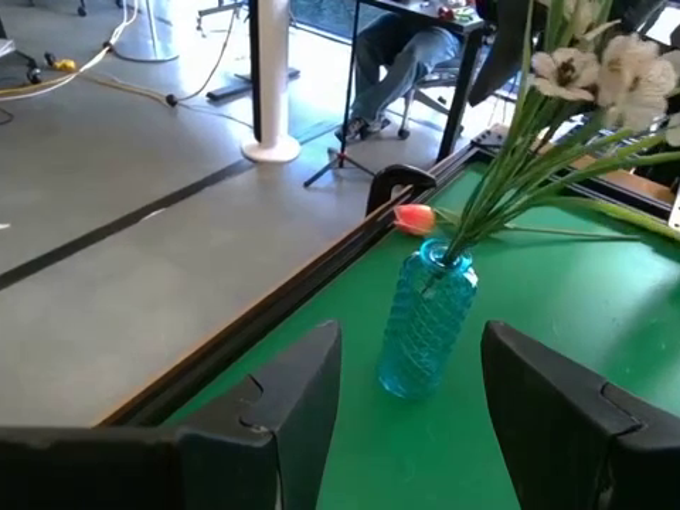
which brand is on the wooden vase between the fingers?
It's not wooden, it's translucent blue and looks like glass; no brand visible
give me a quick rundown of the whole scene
Two dark gripper fingers reach over a green tabletop toward a container holding flowers. A black clamp sits at the table's edge. Behind it is a grey floor with cables, and someone in jeans is seated at a desk.
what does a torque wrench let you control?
How tightly a fastener is turned
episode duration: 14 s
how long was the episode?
The episode lasted 14 s.
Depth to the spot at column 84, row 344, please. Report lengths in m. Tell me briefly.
1.39 meters, roughly.
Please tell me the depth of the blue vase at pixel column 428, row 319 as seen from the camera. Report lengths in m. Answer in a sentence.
That's 0.31 meters.
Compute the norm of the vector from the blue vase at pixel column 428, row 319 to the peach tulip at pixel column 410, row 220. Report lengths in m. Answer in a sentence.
It's about 0.23 meters.
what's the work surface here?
A green tabletop with a dark raised edge
